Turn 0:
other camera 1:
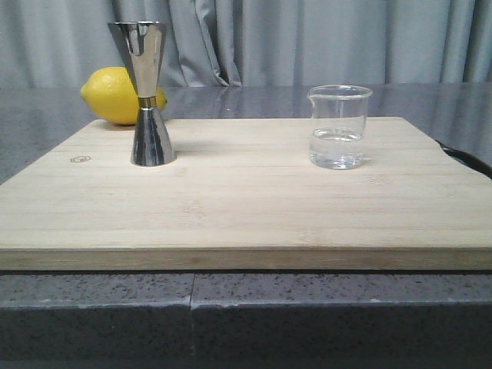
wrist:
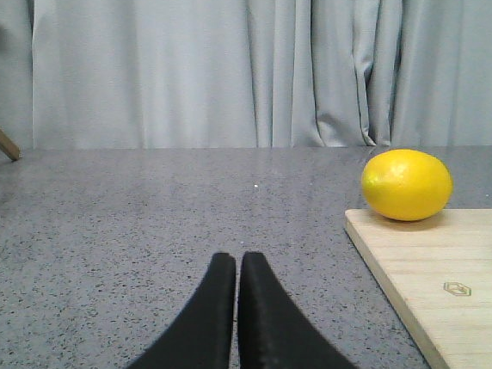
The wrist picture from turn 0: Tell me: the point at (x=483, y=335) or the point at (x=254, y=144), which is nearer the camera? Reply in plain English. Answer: The point at (x=483, y=335) and the point at (x=254, y=144) differ in depth, and the closer of them is the point at (x=483, y=335).
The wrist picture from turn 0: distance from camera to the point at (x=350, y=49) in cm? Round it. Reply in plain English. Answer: Relative to the camera, the point at (x=350, y=49) sits at a depth of 67 cm.
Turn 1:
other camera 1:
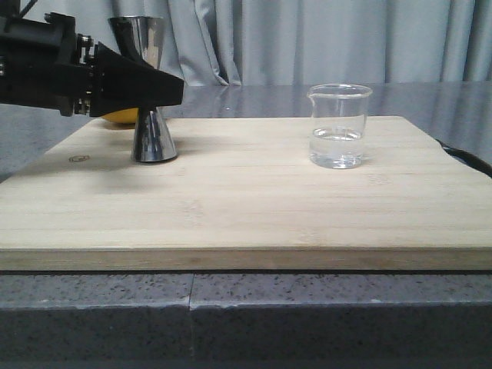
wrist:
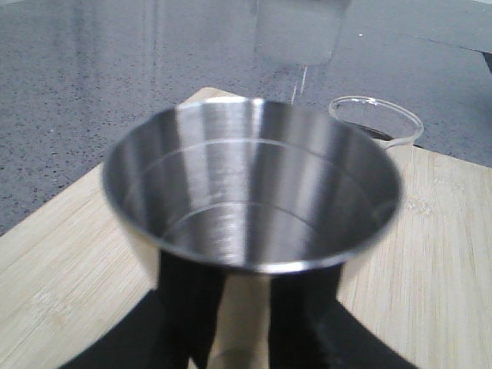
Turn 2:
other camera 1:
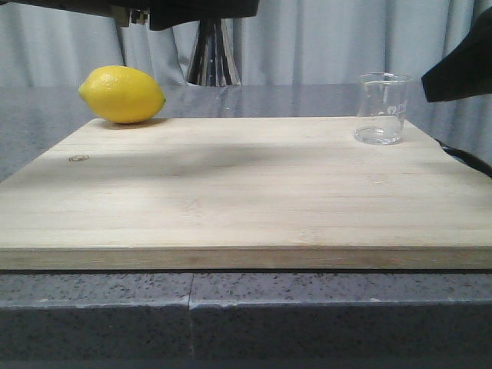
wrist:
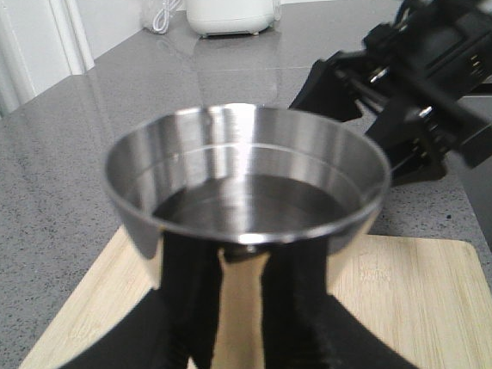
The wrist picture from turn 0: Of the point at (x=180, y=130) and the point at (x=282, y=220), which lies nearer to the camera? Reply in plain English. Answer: From the camera's viewpoint, the closer of the point at (x=180, y=130) and the point at (x=282, y=220) is the point at (x=282, y=220).
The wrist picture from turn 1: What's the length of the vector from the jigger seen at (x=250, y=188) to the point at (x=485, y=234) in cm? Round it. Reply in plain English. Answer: Going straight from the jigger seen at (x=250, y=188) to the point at (x=485, y=234) covers 19 cm.
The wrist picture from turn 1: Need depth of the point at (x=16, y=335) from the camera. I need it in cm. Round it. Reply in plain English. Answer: Measured from the camera, the point at (x=16, y=335) is 16 cm away.
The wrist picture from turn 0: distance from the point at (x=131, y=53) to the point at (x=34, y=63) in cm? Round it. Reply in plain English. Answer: In the real scene, the point at (x=131, y=53) and the point at (x=34, y=63) are separated by 15 cm, point to point.
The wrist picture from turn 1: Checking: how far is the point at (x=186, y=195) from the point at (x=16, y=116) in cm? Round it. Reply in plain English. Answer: The point at (x=186, y=195) and the point at (x=16, y=116) sit about 26 cm from each other.
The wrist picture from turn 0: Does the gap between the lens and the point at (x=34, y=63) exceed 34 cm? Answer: yes
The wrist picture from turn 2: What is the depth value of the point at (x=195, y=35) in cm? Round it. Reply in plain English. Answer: From the lens, the point at (x=195, y=35) is about 100 cm away.
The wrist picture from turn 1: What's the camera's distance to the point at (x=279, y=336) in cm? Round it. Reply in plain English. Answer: As far as I can tell, the point at (x=279, y=336) is 8 cm from the camera.
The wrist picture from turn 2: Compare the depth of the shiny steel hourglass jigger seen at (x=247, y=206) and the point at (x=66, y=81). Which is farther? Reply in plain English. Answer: In terms of distance to the camera, between the shiny steel hourglass jigger seen at (x=247, y=206) and the point at (x=66, y=81) the larger belongs to the point at (x=66, y=81).
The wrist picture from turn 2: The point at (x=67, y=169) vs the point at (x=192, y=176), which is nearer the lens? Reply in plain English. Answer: Weighing the point at (x=67, y=169) against the point at (x=192, y=176) for camera distance, the nearer is the point at (x=192, y=176).
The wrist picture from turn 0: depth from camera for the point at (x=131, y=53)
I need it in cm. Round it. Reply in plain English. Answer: Measured from the camera, the point at (x=131, y=53) is 67 cm away.
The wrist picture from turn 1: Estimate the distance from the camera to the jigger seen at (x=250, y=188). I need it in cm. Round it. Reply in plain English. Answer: In camera coordinates, the jigger seen at (x=250, y=188) has a depth of 13 cm.
